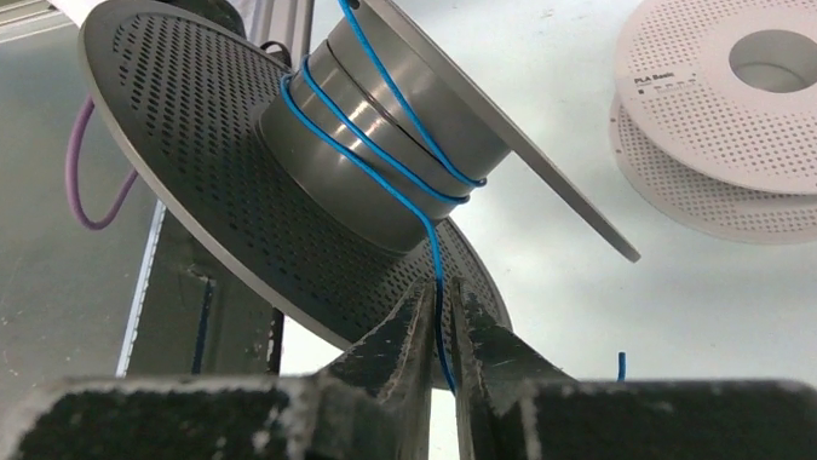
Should the gripper head left in the camera's view if it wants to get sideways closer to the grey spool located at (180, 80)? yes
If the image were flipped top to bottom before planning, on which side, left or right, would the white spool located at (807, 28) appear? right
Turn the picture a quarter turn clockwise: would the white spool located at (807, 28) be above or below the grey spool located at (180, 80)? below
In a re-render with exponential distance fog, which would show weaker contrast, the grey spool located at (180, 80) or the white spool located at (807, 28)? the white spool
At a constant speed, which of the grey spool located at (180, 80) or the white spool located at (807, 28) would the camera reach sooner if heading straight for it? the grey spool
